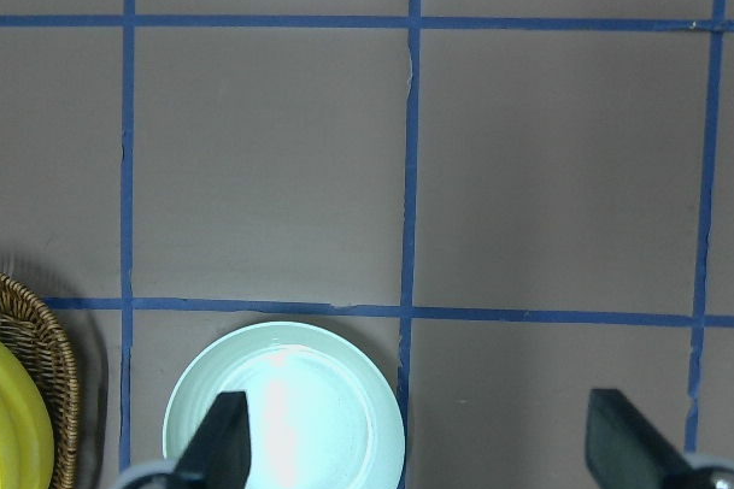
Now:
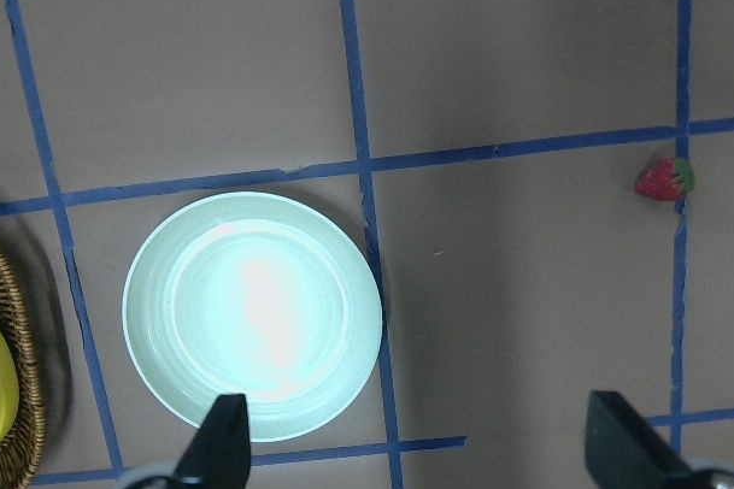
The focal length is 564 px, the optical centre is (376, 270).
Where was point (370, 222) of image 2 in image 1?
[404, 363]
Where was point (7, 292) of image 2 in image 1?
[66, 380]
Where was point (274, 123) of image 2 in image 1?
[331, 264]
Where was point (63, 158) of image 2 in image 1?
[141, 267]
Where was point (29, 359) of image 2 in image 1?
[71, 447]
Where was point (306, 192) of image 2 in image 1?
[351, 328]
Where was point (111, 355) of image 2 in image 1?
[143, 452]
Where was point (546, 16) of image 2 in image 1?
[582, 207]
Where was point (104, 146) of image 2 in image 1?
[179, 262]
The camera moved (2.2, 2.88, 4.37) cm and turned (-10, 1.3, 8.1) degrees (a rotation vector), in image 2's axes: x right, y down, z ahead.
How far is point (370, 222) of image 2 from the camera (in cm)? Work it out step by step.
In image 1: (404, 363)
Lens distortion: small
With the camera's turn undone = (404, 363) rotated by (10, -1.3, -8.1) degrees = (397, 260)
Parallax in y = 260 - 222 = 38 px
Pixels from centre = 260 - 270 = -10 px
Depth = (focal length · move down - pixels from centre · move ahead) / parallax = (564 · 2.88 - (-10) · 4.37) / 38 = (1624.32 - (-43.7)) / 38 = 1668.02 / 38 = 43.9 cm
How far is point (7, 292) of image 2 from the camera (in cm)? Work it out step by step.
In image 1: (66, 380)
Lens distortion: small
With the camera's turn undone = (66, 380) rotated by (10, -1.3, -8.1) degrees = (69, 324)
Parallax in x = 69 - 7 = 62 px
Pixels from centre = 69 - 376 = -307 px
Depth = (focal length · move right - pixels from centre · move ahead) / parallax = (564 · 2.2 - (-307) · 4.37) / 62 = (1240.8 - (-1341.59)) / 62 = 2582.39 / 62 = 41.7 cm
